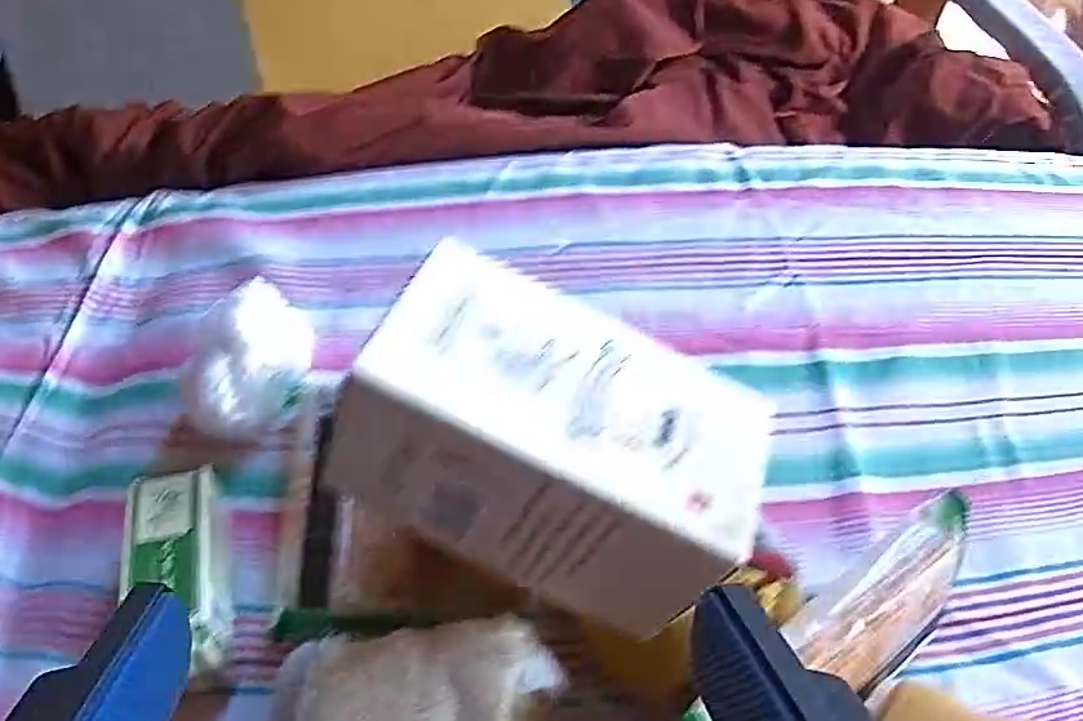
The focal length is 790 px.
(1) Tell me how far into the scene the box at pixel <502, 418> sits, measured from the camera. Measure in cm.
Solution: 16.8
(2) 6cm wide hole, the box at pixel <502, 418> pass or not
Solution: Nope
